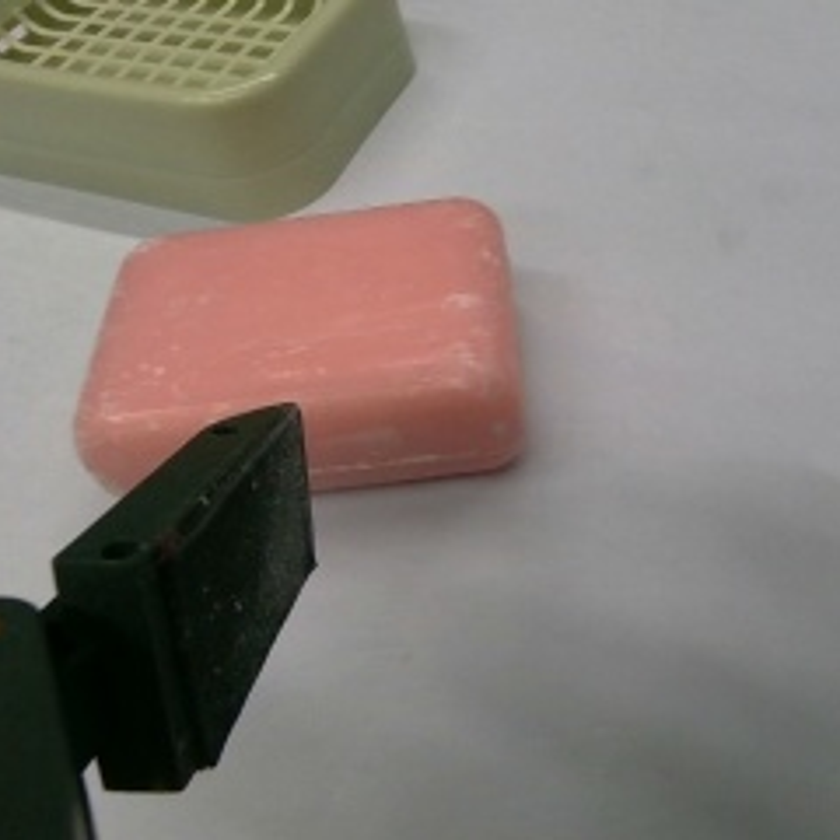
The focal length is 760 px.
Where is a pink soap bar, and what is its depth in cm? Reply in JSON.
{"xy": [330, 313], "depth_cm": 13.4}
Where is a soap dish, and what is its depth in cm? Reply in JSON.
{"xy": [197, 106], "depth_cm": 17.0}
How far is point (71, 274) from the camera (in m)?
0.188
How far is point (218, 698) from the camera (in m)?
0.073
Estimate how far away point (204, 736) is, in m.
0.070
